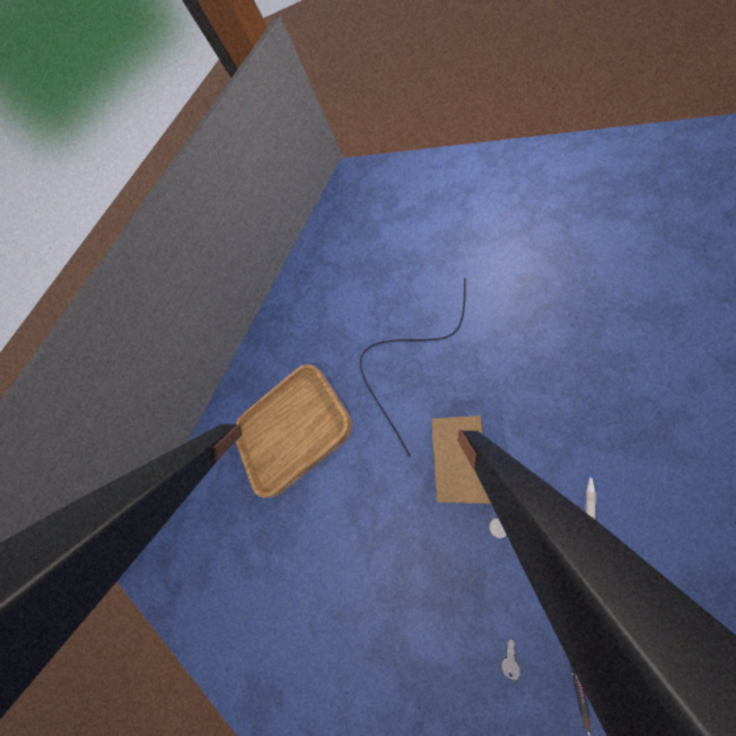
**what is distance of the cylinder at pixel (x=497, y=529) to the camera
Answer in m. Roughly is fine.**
About 0.38 m from the camera.

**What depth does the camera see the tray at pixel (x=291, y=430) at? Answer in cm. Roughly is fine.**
I'd estimate 57 cm.

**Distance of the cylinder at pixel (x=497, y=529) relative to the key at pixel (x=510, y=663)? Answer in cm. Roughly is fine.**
It's about 14 cm.

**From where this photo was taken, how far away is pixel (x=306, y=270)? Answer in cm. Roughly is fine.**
Looks like 73 cm.

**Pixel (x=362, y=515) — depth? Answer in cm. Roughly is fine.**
Pixel (x=362, y=515) sits about 47 cm away.

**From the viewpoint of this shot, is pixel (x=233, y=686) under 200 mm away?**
no

